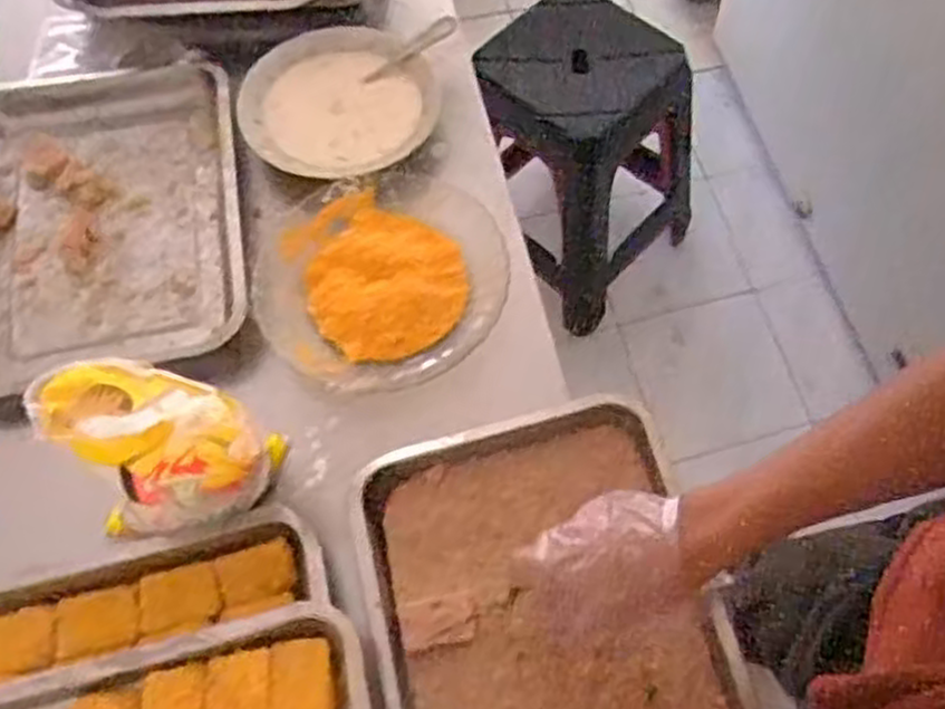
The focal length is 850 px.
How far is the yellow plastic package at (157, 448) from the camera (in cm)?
60.3
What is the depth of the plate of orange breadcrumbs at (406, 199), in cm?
76.4
